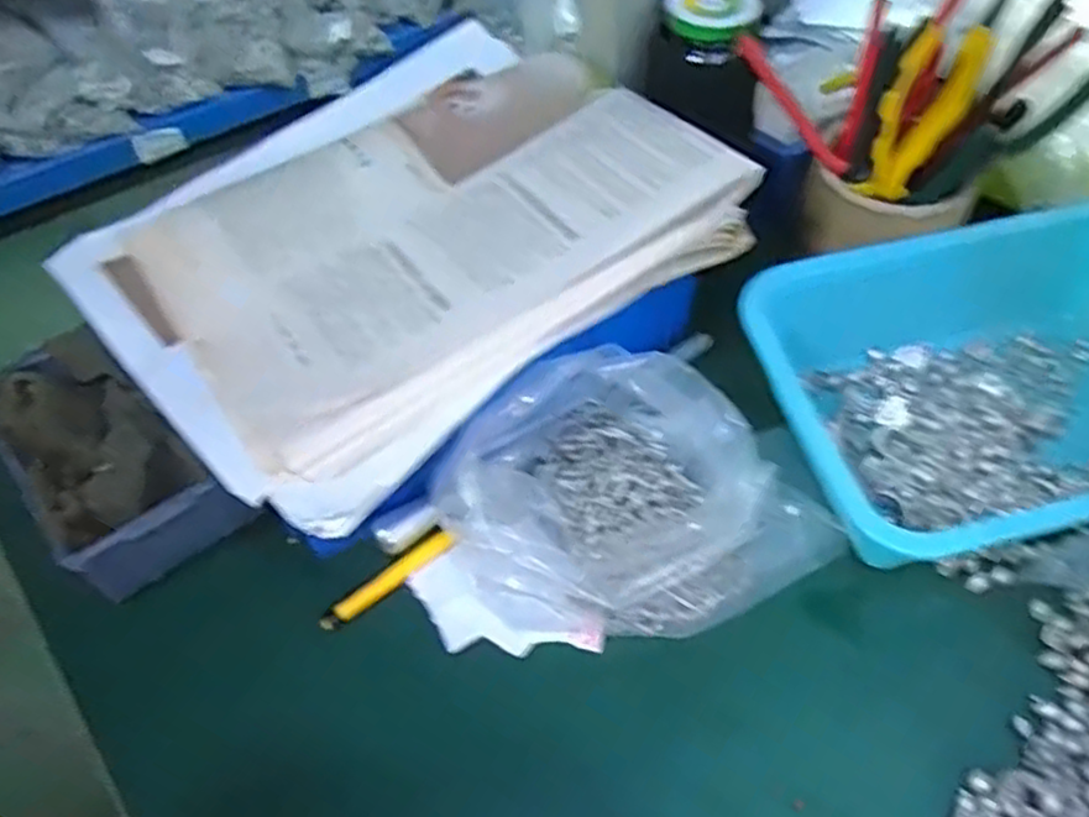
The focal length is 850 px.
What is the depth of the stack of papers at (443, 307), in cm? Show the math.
Endpoints: (217, 479), (705, 131)
Actual size ≈ 31.4 cm
Apparent size = √((705 - 217)² + (479 - 131)²) = 599 px
Distance = focal length · actual size / apparent size = 850 · 31.4 / 599 = 44.6 cm
